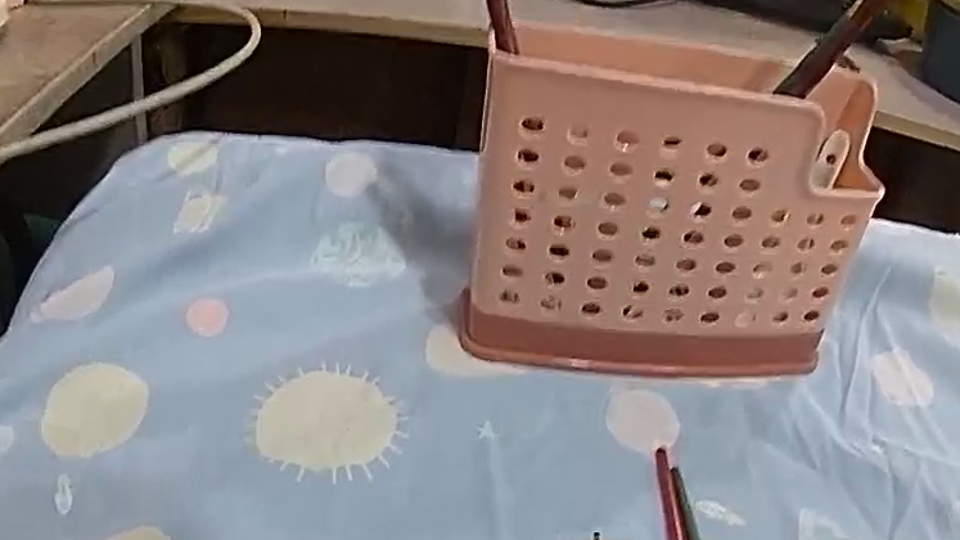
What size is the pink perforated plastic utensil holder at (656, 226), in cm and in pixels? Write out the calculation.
Actual span ≈ 15.8 cm
Edge pixels: (660, 374), (694, 46)
Span in the image = √((694 − 660)² + (374 − 46)²) = 330 px
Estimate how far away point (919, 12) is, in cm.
90.4
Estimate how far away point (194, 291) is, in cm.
35.2
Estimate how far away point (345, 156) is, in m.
0.42
